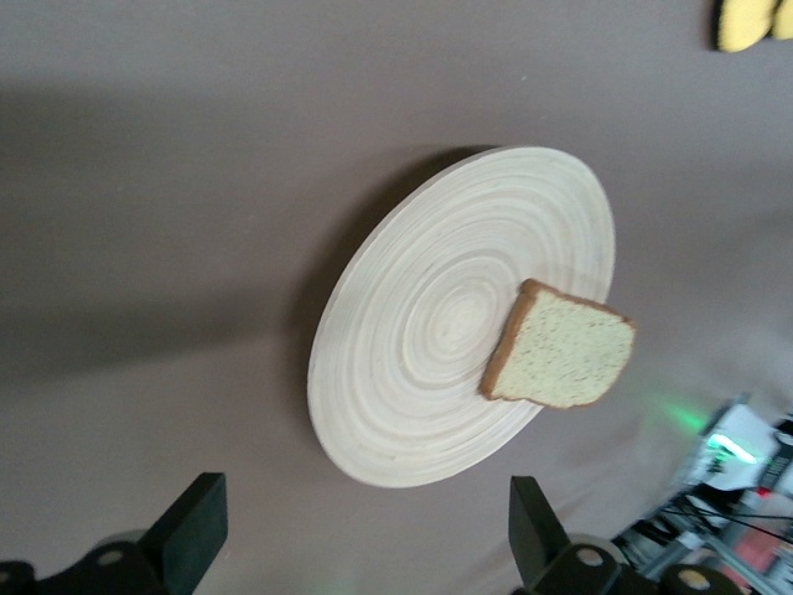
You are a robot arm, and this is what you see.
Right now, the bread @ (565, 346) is 31.5 cm from the gripper tips.
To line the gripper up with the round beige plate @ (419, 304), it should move 2.4 cm right and 4.4 cm up.
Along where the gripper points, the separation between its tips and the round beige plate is 20.2 cm.
